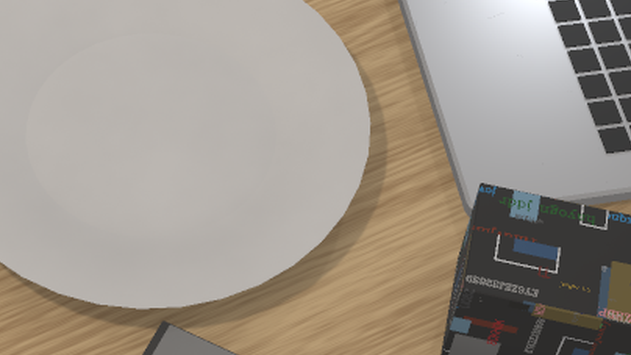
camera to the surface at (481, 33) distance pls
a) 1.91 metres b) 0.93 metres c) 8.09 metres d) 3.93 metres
b)
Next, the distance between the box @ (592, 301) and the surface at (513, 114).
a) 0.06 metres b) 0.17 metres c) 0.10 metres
b)
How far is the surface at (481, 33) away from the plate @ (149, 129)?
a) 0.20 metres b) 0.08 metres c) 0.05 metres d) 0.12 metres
a)
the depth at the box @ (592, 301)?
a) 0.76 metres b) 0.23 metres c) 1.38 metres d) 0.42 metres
a)
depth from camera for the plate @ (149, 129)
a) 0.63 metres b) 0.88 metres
b)
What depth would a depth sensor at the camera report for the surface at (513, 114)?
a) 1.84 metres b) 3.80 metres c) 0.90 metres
c)
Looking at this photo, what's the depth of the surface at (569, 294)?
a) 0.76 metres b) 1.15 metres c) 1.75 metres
a)
